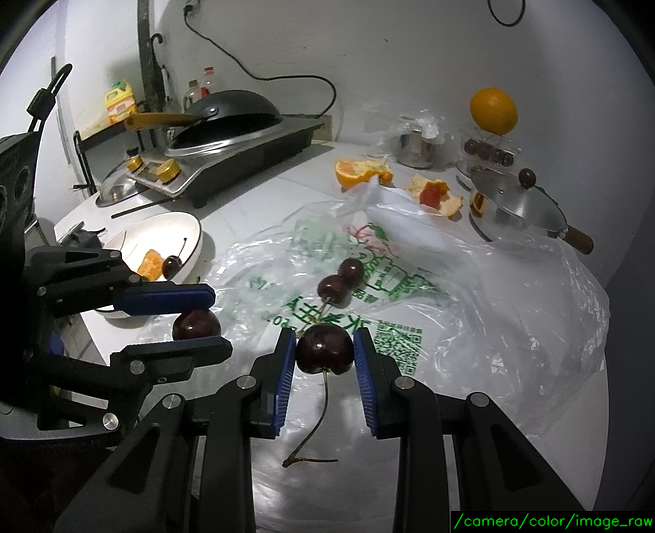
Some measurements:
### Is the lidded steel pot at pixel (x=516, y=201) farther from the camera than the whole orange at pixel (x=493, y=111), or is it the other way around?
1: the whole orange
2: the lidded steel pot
1: the whole orange

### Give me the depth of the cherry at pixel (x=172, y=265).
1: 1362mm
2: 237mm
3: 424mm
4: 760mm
2: 237mm

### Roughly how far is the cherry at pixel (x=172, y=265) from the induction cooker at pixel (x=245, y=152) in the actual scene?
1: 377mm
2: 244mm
2: 244mm

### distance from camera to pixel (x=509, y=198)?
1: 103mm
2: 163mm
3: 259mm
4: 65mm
3: 259mm

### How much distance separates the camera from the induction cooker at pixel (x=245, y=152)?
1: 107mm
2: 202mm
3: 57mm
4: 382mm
4: 382mm

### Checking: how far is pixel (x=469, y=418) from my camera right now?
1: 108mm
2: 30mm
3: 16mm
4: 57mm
4: 57mm

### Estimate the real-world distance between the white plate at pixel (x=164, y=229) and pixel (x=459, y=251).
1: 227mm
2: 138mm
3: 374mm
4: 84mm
3: 374mm

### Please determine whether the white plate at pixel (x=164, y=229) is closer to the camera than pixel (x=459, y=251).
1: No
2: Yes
1: No

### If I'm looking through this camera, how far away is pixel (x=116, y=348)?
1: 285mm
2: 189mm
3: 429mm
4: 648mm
2: 189mm

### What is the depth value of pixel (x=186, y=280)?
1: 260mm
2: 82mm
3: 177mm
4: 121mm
1: 260mm

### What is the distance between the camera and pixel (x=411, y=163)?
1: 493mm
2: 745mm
1: 493mm

